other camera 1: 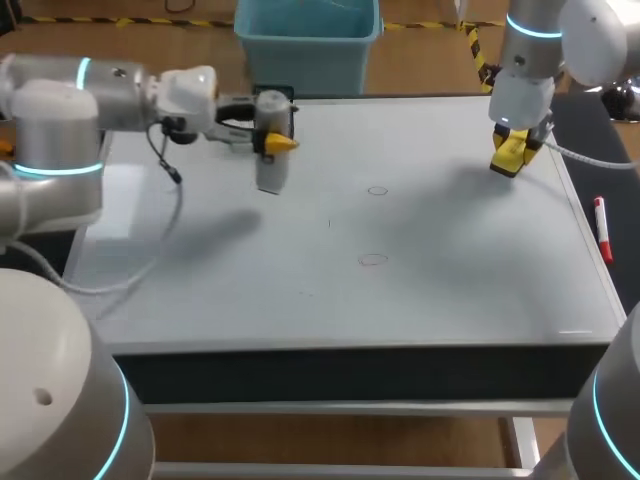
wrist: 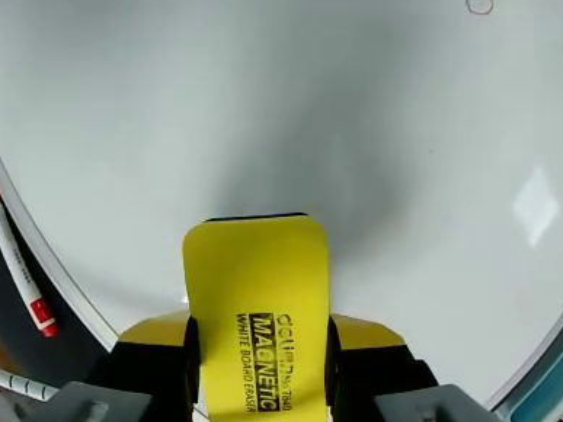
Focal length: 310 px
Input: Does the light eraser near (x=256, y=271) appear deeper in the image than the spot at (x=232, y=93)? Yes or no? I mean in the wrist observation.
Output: No
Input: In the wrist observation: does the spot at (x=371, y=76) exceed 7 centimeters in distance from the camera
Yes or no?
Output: Yes
